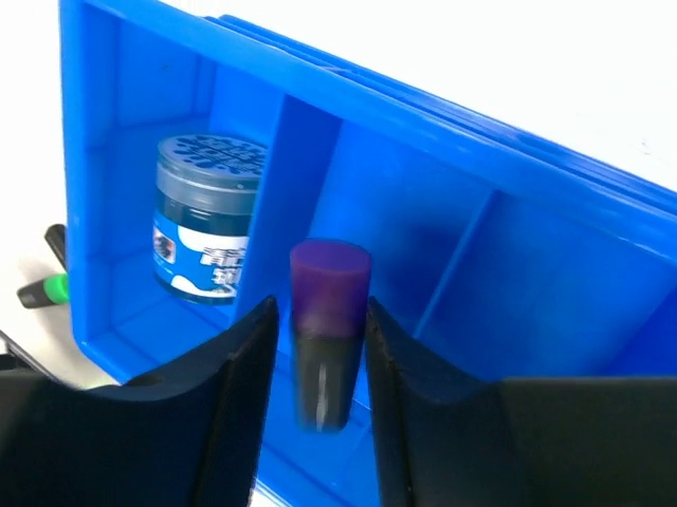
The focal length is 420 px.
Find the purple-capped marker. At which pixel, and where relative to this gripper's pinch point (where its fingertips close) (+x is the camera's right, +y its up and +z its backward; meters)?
(330, 286), offset (0.004, 0.008, 0.016)

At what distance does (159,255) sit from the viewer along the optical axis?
0.206 metres

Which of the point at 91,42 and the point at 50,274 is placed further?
the point at 50,274

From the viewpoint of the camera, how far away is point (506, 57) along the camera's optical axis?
166 mm

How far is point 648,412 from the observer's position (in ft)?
0.107

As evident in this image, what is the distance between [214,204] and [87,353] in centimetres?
13.7

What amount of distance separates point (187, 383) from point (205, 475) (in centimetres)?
1.6

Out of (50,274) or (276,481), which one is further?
(50,274)

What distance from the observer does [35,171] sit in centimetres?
34.7

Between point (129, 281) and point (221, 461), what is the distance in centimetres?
20.0

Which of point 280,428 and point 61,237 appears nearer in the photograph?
point 280,428

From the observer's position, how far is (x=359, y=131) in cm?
20.1

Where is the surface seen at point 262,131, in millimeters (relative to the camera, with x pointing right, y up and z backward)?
(-42, 70, -226)

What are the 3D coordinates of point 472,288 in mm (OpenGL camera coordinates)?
(66, -14, -204)

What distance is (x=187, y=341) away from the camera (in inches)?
10.34

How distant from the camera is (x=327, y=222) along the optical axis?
228 mm

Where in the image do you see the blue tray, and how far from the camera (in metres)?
[444, 138], 0.109 metres

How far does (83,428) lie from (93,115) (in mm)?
179

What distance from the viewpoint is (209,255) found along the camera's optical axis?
0.195 metres
